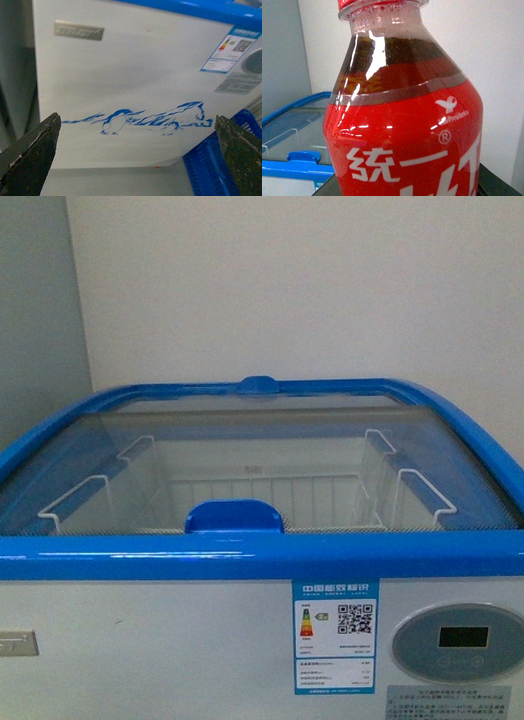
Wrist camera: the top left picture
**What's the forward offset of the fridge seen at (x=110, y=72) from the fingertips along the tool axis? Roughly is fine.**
241 millimetres

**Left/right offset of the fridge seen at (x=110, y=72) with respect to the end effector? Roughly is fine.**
24 millimetres to the left

